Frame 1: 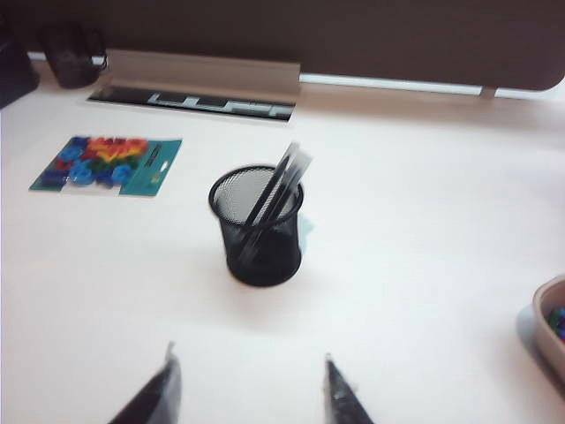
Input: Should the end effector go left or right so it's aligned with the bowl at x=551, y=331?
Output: That's right.
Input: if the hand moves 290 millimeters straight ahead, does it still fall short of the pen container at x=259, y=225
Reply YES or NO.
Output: NO
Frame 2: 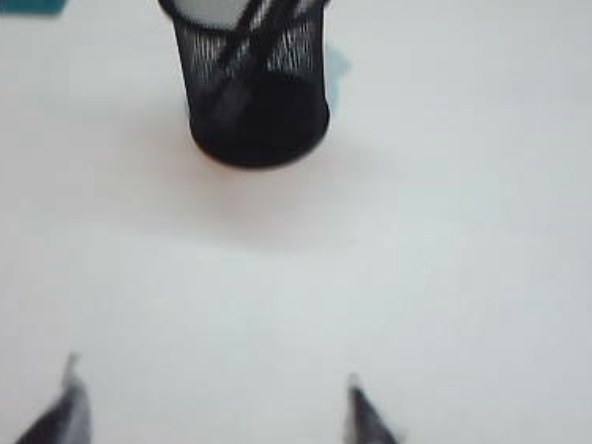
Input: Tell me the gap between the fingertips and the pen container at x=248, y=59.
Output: I estimate 263 millimeters.
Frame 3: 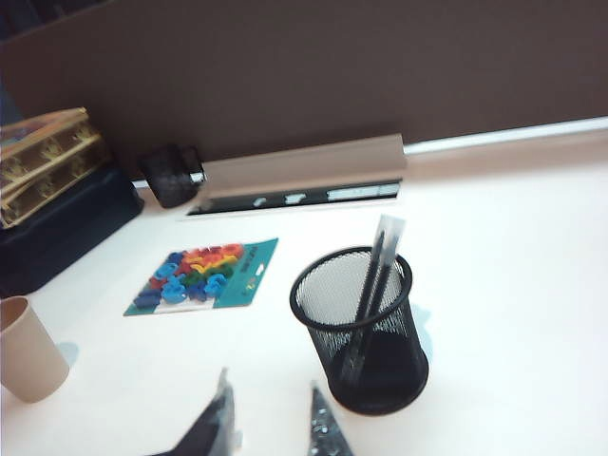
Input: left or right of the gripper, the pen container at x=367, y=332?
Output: The answer is right.
